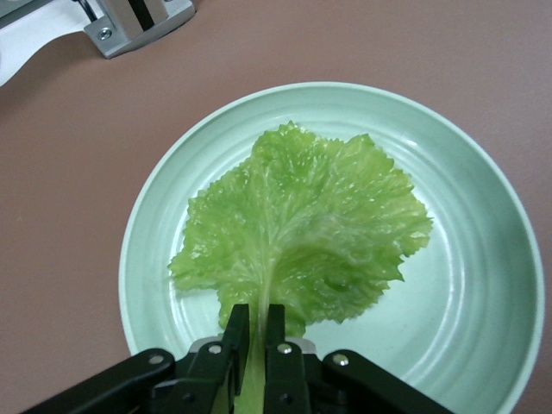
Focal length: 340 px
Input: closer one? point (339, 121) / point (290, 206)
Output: point (290, 206)
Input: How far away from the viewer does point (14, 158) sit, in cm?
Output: 22.6
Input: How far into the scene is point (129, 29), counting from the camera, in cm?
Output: 24.4
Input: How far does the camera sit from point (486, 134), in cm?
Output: 20.5
